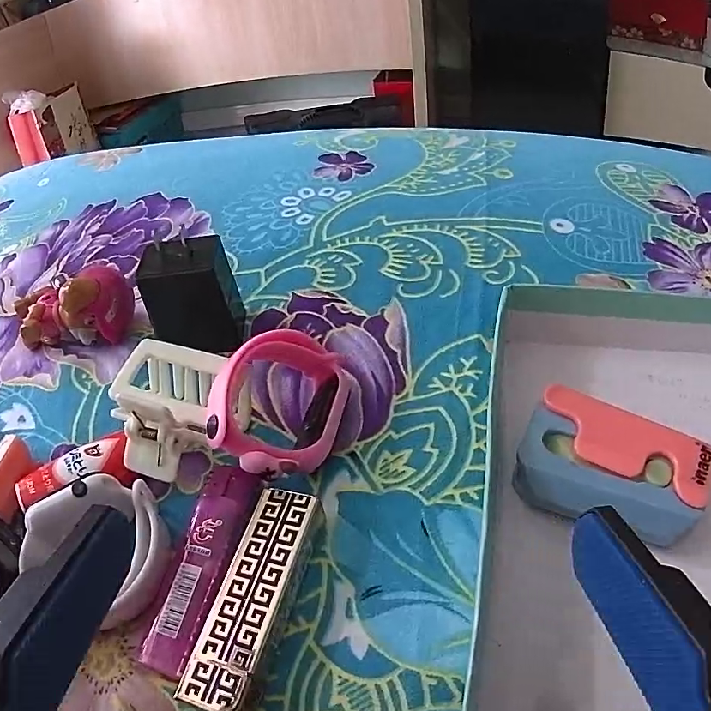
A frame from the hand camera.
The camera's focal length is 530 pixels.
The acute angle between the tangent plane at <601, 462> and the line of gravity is 82°.
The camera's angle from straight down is 44°.
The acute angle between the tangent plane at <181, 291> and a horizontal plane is 88°.
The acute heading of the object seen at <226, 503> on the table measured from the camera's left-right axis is 75°.
